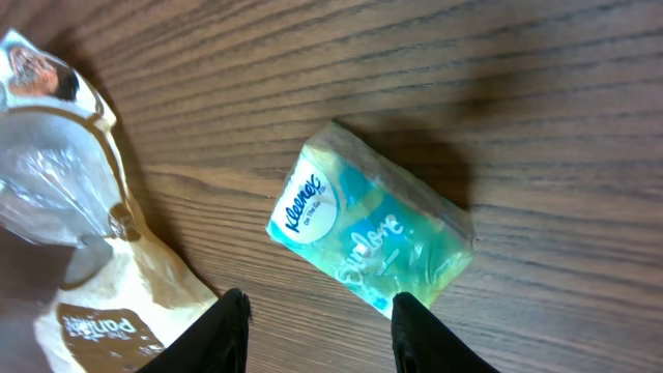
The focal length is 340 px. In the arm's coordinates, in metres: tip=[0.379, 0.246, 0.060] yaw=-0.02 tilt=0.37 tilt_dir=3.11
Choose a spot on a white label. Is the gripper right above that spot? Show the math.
White label: pixel (305, 212)
Going straight down, the gripper lands at: (363, 243)
Gap right in the image ≈ -0.024 m
Gap up in the image ≈ 0.008 m
Image right, in the arm's axes = (cos(yaw), sin(yaw)) = (cos(-0.02), sin(-0.02)) = (1.000, -0.020)
Image up, in the arm's axes = (-sin(yaw), cos(yaw)) = (0.020, 1.000)
Move = gap right × image right + gap up × image up = -0.024 × (1.000, -0.020) + 0.008 × (0.020, 1.000) = (-0.024, 0.008) m
Goal = tip + move = (0.379, 0.246) + (-0.024, 0.008) = (0.355, 0.254) m
Distance to move = √((-0.024)² + 0.008²) = 0.025 m
Lined up (within 0.02 m)? 0.025 ≥ 0.02, so no
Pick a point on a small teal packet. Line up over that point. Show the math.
Small teal packet: pixel (363, 219)
Going straight down, the gripper lands at: (363, 243)
Gap right in the image ≈ 0.000 m
Gap up in the image ≈ 0.010 m
Image right, in the arm's axes = (cos(yaw), sin(yaw)) = (cos(-0.02), sin(-0.02)) = (1.000, -0.020)
Image up, in the arm's axes = (-sin(yaw), cos(yaw)) = (0.020, 1.000)
Move = gap right × image right + gap up × image up = 0.000 × (1.000, -0.020) + 0.010 × (0.020, 1.000) = (0.000, 0.010) m
Goal = tip + move = (0.379, 0.246) + (0.000, 0.010) = (0.379, 0.256) m
Distance to move = √(0.000² + 0.010²) = 0.010 m
Lined up before moving (within 0.02 m)? 0.010 < 0.02, so yes
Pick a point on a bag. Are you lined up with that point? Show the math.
Bag: pixel (130, 299)
Going straight down, the gripper lands at: (363, 243)
Gap right in the image ≈ -0.135 m
Gap up in the image ≈ -0.070 m
Image right, in the arm's axes = (cos(yaw), sin(yaw)) = (cos(-0.02), sin(-0.02)) = (1.000, -0.020)
Image up, in the arm's axes = (-sin(yaw), cos(yaw)) = (0.020, 1.000)
Move = gap right × image right + gap up × image up = -0.135 × (1.000, -0.020) + (-0.070) × (0.020, 1.000) = (-0.136, -0.067) m
Goal = tip + move = (0.379, 0.246) + (-0.136, -0.067) = (0.243, 0.179) m
Distance to move = √((-0.136)² + (-0.067)²) = 0.152 m
Lined up (within 0.02 m)? 0.152 ≥ 0.02, so no
